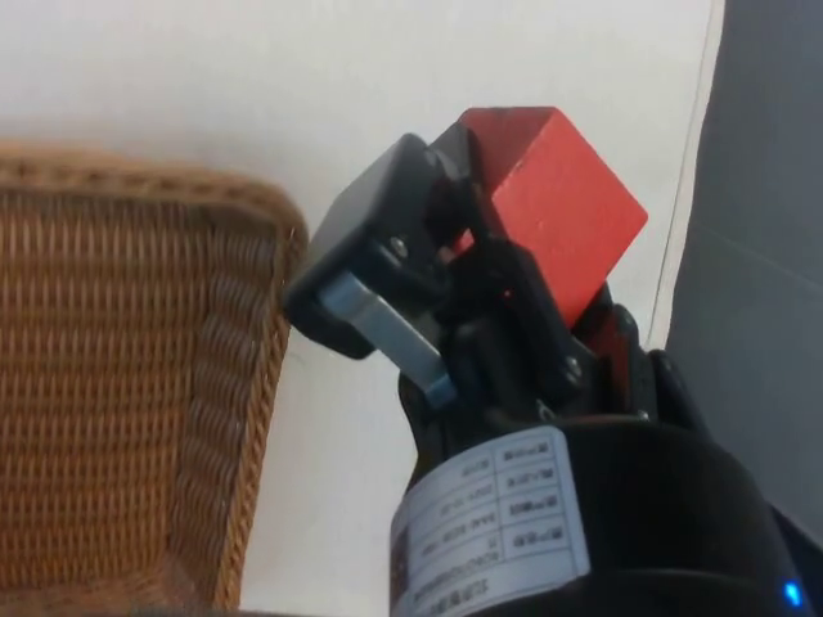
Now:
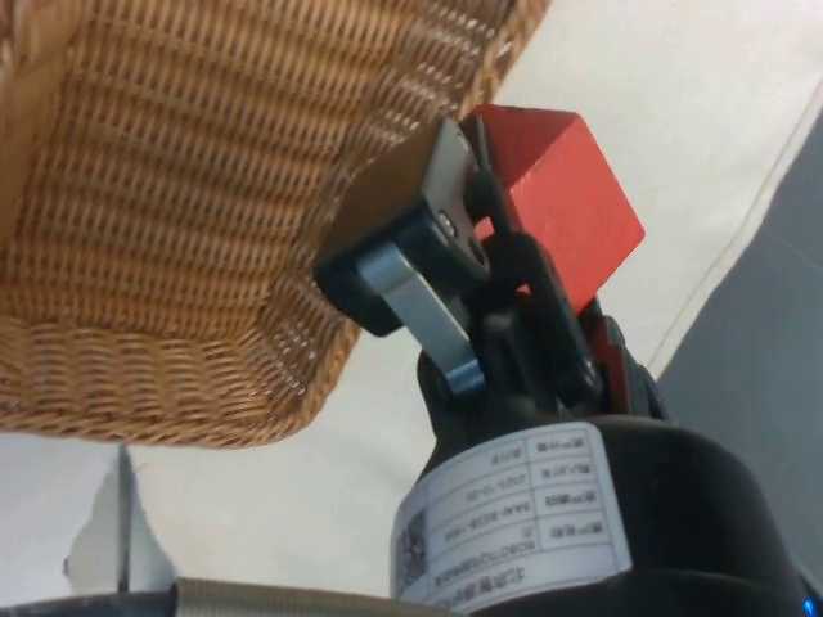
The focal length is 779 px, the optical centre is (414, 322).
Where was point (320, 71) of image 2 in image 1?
[145, 339]
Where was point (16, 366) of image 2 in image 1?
out of view
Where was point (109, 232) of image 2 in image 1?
[1, 512]
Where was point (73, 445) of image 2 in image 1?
out of view
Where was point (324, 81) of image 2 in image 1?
[152, 346]
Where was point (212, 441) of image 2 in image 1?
out of view
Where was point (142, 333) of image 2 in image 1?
[62, 583]
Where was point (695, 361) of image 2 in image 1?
[748, 415]
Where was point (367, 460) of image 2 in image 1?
out of view
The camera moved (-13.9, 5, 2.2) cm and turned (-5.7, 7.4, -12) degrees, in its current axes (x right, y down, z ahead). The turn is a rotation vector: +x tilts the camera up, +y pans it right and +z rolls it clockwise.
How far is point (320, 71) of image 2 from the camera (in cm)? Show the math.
Same point in image 1: (145, 339)
Lens distortion: small
Corrected for the turn = (145, 339) rotated by (5.7, -7.4, 12) degrees = (36, 190)
Disparity in x = 36 - 320 = -284 px
Pixels from centre = 36 - 414 = -378 px
Depth = (focal length * move right - pixels from centre * move ahead) / disparity = (779 * (-13.9) - (-378) * 2.2) / (-284) = (-10828.1 - (-831.6)) / (-284) = -9996.5 / (-284) = 35.2 cm
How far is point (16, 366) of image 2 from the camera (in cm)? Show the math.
Same point in image 1: out of view, so can't triangulate
Estimated depth ~ 36.2 cm
